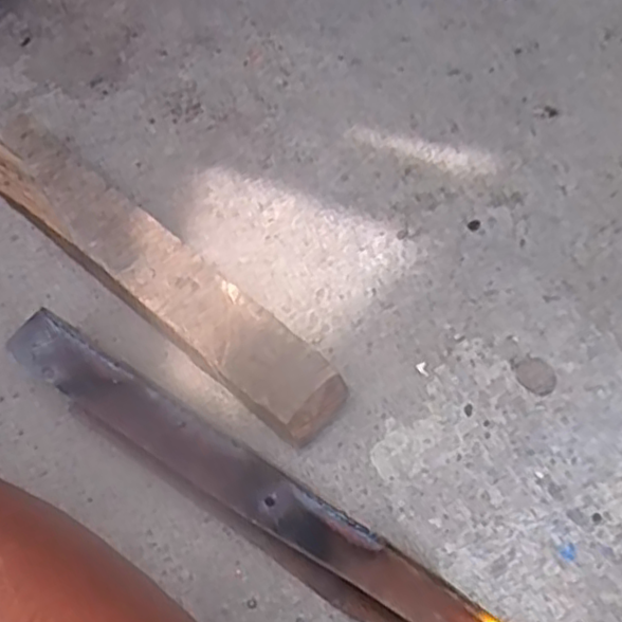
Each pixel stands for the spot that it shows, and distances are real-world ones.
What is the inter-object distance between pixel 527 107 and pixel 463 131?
74 millimetres

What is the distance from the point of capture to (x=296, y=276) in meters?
0.683

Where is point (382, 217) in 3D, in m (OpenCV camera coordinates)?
(0.064, -0.086, 0.721)

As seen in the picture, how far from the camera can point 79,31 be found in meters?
0.769

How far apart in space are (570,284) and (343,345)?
0.223 meters

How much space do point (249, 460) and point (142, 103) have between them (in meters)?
0.396

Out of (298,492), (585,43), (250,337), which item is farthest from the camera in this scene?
(585,43)

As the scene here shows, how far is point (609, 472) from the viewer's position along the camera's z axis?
2.090 ft

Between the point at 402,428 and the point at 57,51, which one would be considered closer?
the point at 402,428

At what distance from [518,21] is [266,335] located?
1.554ft

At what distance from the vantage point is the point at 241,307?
613mm

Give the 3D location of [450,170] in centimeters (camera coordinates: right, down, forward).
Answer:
(13.1, -13.2, 75.5)

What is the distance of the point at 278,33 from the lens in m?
0.805

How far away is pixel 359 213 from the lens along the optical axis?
72.0 centimetres

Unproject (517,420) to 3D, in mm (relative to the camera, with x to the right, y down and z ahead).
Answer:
(177, 99, 648)

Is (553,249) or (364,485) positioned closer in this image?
(364,485)

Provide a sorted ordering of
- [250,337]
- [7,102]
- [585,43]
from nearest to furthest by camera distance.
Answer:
1. [250,337]
2. [7,102]
3. [585,43]

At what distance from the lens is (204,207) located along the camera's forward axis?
698 mm

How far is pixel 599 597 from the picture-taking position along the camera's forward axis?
0.589 m

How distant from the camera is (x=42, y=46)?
758 millimetres

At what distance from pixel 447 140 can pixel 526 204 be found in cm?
10.2

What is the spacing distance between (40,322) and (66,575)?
417 millimetres

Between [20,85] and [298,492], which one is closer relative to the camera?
[298,492]
